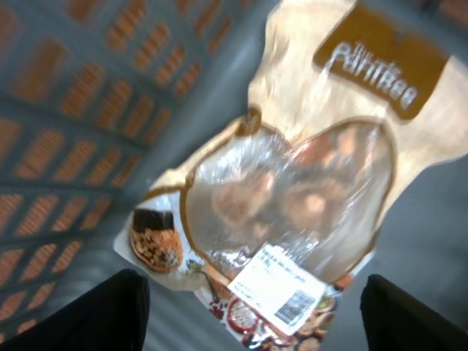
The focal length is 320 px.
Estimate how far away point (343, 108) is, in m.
0.193
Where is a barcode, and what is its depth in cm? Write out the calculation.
Location: (293, 310)
Edges: (282, 321), (308, 296)
Size in pixels = √((308 − 282)² + (321 − 296)²) = 36 px
Real size ≈ 2.2 cm
Distance = focal length × real size ÷ size in pixels = 320 × 2.2 ÷ 36 = 19.6 cm
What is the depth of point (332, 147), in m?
0.194
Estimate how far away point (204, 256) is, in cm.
19.3
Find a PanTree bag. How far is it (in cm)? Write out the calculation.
Location: (250, 230)
Edges: (207, 308), (408, 30)
Size in pixels = √((408 − 207)² + (308 − 30)²) = 343 px
Real size ≈ 21.6 cm
Distance = focal length × real size ÷ size in pixels = 320 × 21.6 ÷ 343 = 20.2 cm
